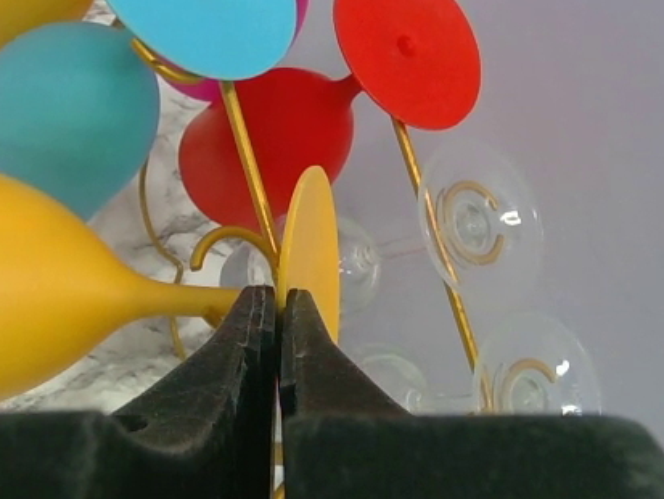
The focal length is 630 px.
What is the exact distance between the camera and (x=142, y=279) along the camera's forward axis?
0.576ft

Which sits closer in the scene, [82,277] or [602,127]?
[82,277]

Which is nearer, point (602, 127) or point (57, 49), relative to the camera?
point (57, 49)

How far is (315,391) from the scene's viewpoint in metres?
0.084

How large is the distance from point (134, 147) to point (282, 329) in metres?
0.170

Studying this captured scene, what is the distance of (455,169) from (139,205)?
0.347 metres

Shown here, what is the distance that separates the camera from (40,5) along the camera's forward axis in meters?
0.257

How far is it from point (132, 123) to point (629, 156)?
28.4cm

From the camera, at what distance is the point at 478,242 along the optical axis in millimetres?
255

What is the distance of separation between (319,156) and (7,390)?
18.3 centimetres

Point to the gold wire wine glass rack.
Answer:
[253,176]

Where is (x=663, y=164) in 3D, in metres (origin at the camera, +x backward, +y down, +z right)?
(-0.360, -0.048, 0.187)

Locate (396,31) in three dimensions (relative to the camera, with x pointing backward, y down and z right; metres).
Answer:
(-0.251, -0.088, 0.026)

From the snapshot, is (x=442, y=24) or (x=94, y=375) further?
(x=94, y=375)

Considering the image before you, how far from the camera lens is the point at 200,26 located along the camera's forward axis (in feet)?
0.606

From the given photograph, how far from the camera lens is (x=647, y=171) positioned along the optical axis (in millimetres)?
367

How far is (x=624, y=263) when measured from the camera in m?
0.383

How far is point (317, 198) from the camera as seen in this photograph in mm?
179
